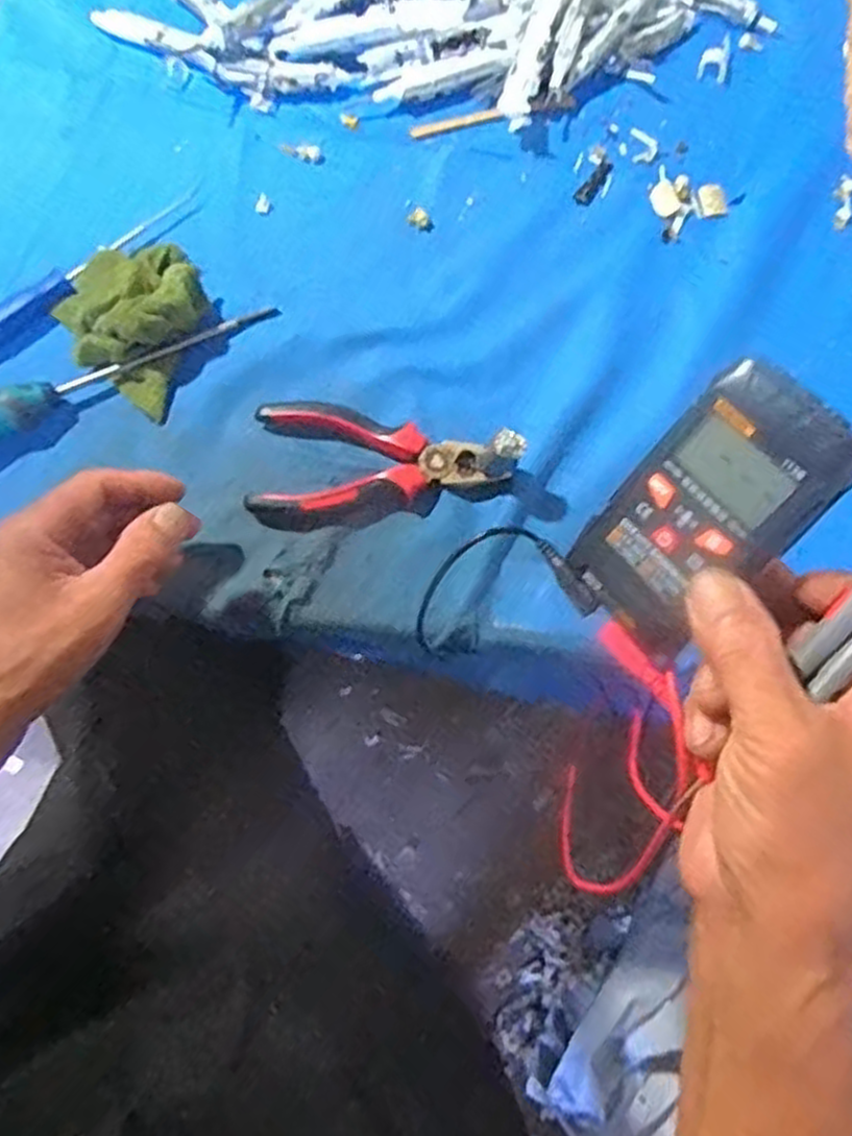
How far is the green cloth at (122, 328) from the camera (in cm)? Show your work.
Edge pixels: (176, 244), (83, 370)
Physical size: about 9.9 cm
Size in the image = sqrt((176 - 83)^2 + (370 - 244)^2) = 157 px
Focal length: about 790 px
Distance from the camera = focal length * physical size / size in the image = 790 * 9.9 / 157 = 49.8 cm
